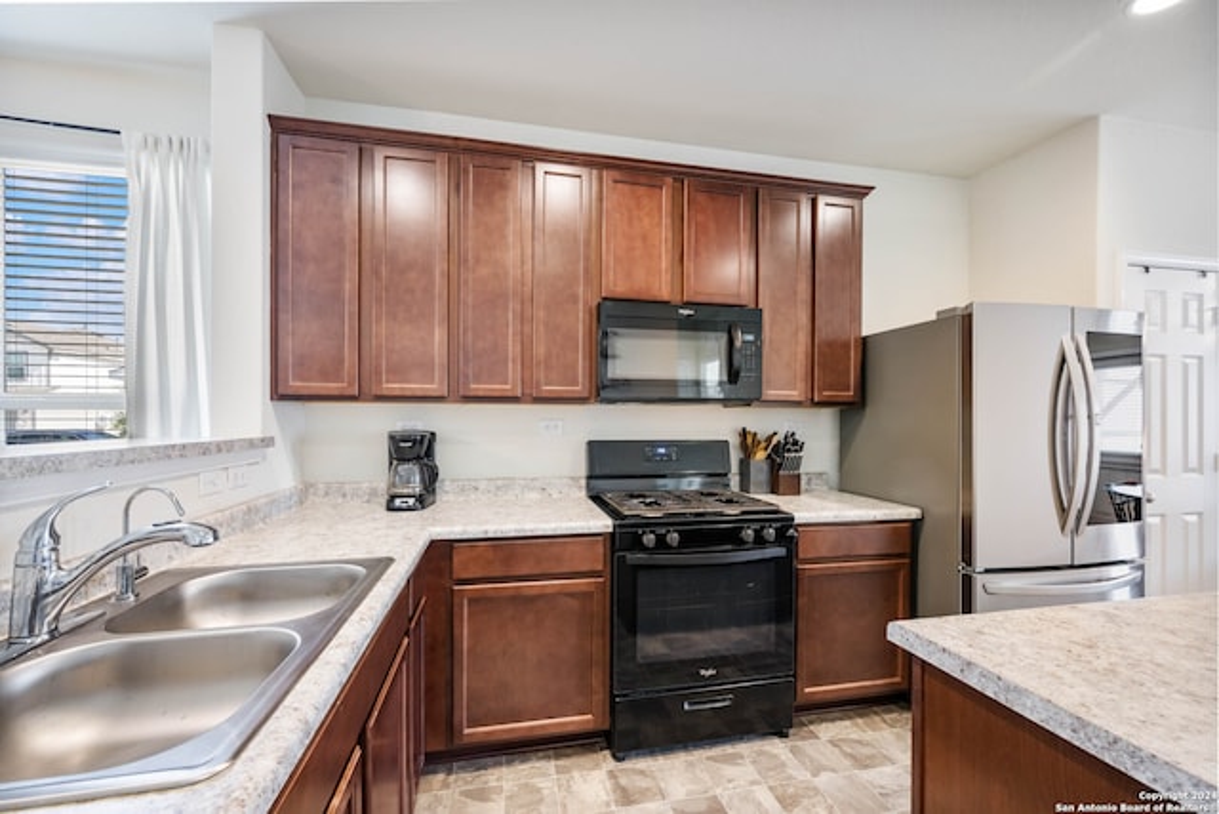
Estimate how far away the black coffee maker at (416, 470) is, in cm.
227.5
